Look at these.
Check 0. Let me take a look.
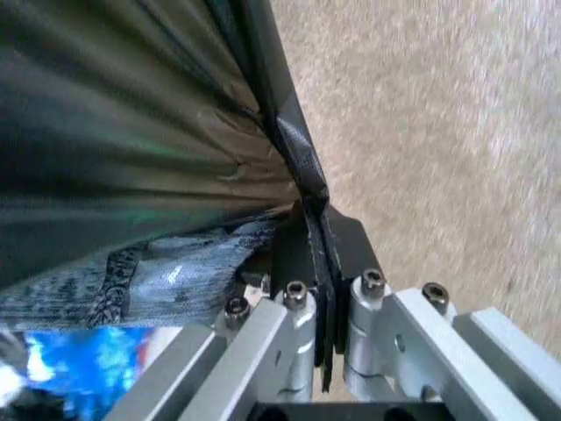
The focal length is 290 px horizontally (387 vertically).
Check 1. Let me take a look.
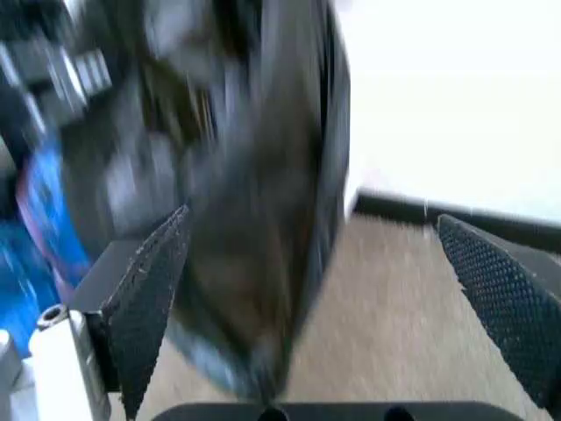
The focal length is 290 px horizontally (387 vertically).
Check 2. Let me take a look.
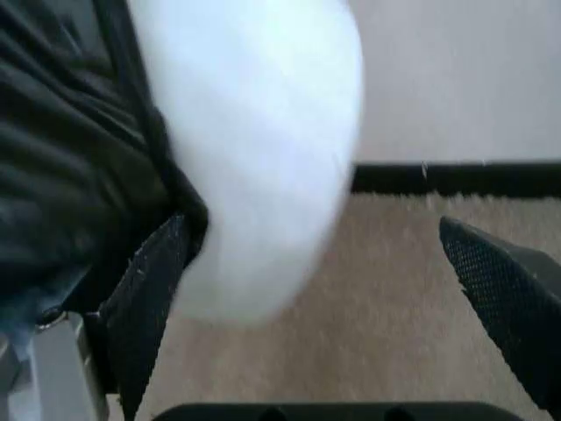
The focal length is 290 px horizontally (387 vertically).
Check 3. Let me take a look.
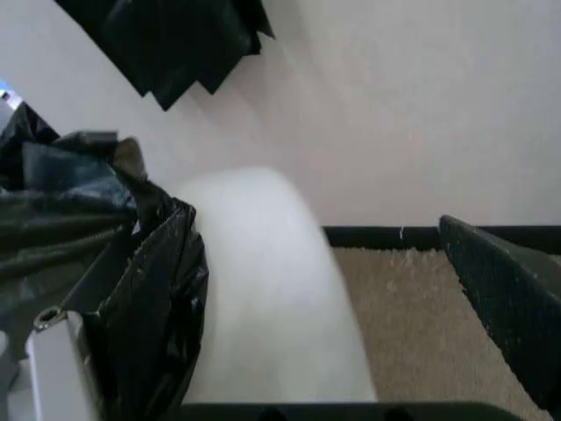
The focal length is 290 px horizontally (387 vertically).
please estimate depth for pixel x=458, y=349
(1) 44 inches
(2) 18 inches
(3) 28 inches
(2)
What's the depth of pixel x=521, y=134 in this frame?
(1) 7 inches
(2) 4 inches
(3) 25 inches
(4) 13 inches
(4)
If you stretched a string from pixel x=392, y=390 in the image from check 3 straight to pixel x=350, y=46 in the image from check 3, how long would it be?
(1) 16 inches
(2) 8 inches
(1)
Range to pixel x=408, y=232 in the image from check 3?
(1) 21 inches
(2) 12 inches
(1)
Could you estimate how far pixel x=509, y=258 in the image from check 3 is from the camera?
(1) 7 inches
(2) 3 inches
(2)
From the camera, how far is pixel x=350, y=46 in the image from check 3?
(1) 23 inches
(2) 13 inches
(2)
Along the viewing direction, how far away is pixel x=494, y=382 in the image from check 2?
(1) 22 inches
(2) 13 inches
(2)
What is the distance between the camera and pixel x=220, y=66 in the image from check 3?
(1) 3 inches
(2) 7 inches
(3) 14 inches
(3)
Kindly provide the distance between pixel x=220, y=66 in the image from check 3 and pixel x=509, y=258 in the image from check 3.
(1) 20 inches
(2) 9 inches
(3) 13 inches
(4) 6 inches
(3)
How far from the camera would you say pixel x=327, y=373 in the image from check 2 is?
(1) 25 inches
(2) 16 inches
(2)
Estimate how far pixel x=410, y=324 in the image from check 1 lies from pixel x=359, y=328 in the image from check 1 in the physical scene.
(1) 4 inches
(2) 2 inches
(1)
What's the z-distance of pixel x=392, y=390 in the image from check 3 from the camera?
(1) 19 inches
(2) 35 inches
(1)
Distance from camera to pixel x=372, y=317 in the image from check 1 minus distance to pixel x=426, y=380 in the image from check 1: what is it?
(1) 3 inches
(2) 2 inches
(1)
